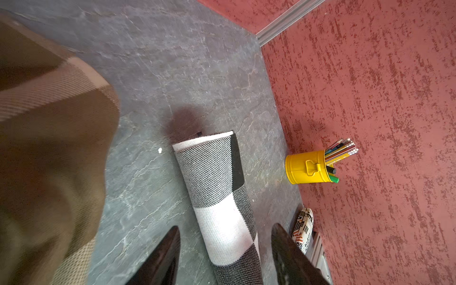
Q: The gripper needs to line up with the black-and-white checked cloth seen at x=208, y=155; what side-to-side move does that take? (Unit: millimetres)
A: left 22 mm
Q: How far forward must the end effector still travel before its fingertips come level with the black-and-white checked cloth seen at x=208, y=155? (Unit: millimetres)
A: 103 mm
